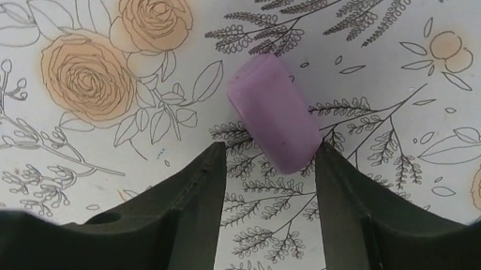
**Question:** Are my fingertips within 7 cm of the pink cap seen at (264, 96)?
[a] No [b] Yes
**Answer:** b

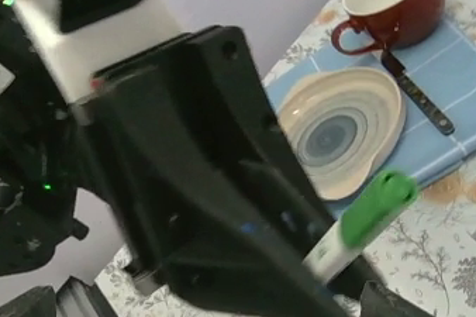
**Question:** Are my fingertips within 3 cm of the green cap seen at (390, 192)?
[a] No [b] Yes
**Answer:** a

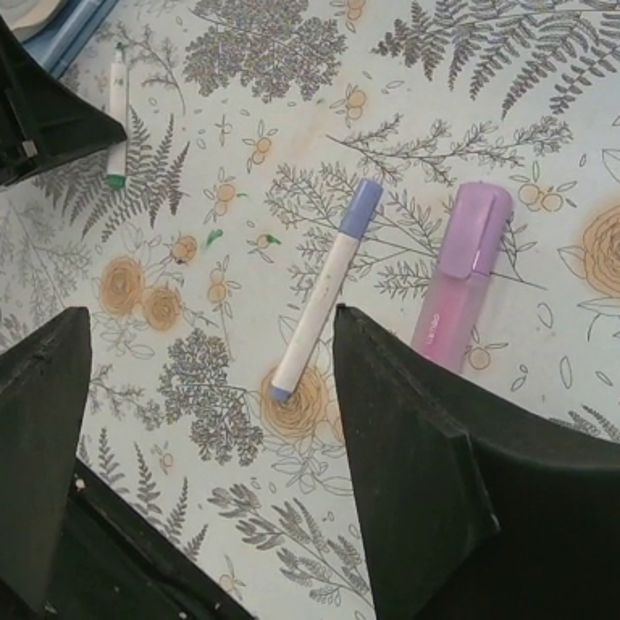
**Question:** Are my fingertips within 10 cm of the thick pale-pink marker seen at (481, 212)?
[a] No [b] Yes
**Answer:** a

